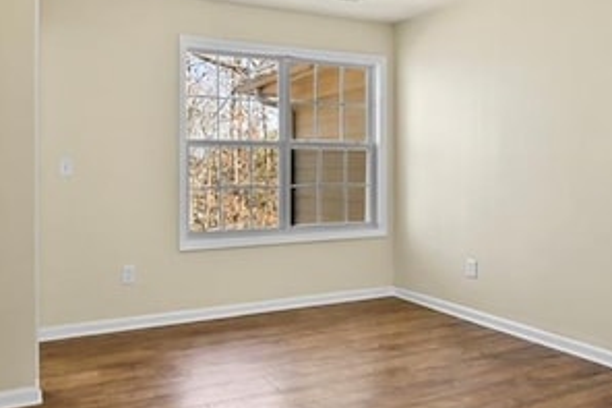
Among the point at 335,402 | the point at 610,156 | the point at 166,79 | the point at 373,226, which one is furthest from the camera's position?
the point at 373,226

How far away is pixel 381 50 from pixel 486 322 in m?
2.40

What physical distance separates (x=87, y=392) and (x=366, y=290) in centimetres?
267

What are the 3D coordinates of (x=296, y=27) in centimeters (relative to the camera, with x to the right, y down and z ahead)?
(-9, -145, 443)

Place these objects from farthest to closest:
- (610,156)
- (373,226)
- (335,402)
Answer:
(373,226) → (610,156) → (335,402)

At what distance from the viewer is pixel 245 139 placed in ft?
14.2

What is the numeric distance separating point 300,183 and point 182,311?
1.43 m

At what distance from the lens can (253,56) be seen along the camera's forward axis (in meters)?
4.30

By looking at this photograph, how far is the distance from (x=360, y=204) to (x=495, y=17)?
1865 millimetres

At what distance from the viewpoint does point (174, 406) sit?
8.51 ft

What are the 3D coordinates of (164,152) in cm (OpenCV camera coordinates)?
(-105, -39, 393)

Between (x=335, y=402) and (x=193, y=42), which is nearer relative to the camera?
(x=335, y=402)

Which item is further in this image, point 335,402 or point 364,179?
point 364,179

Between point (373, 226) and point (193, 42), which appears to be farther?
point (373, 226)

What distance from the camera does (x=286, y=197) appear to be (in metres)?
4.51

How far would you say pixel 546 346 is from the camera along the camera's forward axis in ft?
12.0

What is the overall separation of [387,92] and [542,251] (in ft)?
6.31

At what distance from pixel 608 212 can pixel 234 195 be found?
2.52m

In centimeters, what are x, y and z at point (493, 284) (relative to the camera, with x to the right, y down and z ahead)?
(131, 56, 407)

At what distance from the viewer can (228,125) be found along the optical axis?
14.0ft

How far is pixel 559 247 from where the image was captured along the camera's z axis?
3.62m

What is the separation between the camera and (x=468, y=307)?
14.0 ft

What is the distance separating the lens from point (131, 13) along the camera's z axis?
3.74 meters
